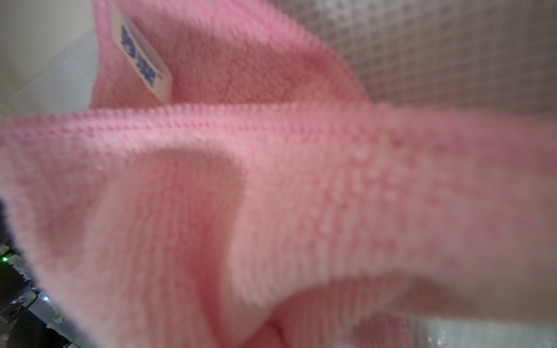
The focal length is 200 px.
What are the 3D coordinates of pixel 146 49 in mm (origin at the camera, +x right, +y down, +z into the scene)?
(-49, -42, 72)

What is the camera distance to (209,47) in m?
0.066

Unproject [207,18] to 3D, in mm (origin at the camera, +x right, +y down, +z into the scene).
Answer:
(-23, -45, 62)

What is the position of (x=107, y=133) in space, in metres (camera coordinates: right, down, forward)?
(-0.051, -0.011, 0.058)

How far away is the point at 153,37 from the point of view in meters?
0.070

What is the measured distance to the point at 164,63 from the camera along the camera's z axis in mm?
73

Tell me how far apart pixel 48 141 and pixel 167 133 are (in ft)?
0.110

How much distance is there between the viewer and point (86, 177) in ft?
0.202

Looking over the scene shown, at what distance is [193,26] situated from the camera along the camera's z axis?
0.065 meters

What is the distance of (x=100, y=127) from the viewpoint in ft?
0.188

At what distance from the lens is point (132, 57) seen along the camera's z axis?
0.072 metres

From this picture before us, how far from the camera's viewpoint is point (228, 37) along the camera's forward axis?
6.2cm

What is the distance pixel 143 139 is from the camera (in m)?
0.060
